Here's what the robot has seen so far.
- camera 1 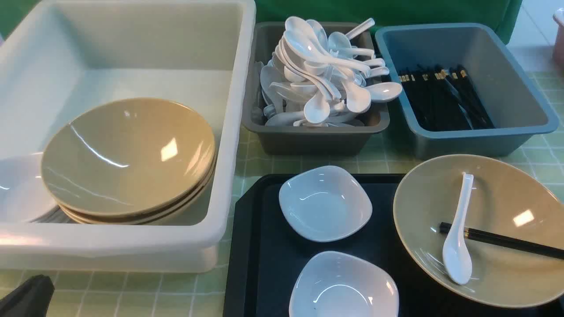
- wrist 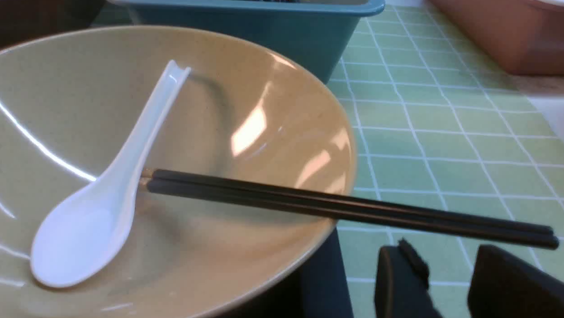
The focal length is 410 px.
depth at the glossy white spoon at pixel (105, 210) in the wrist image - 0.242 m.
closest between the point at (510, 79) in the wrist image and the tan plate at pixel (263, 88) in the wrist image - The tan plate at pixel (263, 88) in the wrist image.
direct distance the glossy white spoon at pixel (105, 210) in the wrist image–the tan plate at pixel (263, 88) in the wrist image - 0.123 m.
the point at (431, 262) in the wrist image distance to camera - 0.264 m.
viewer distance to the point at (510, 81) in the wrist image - 0.460 m.
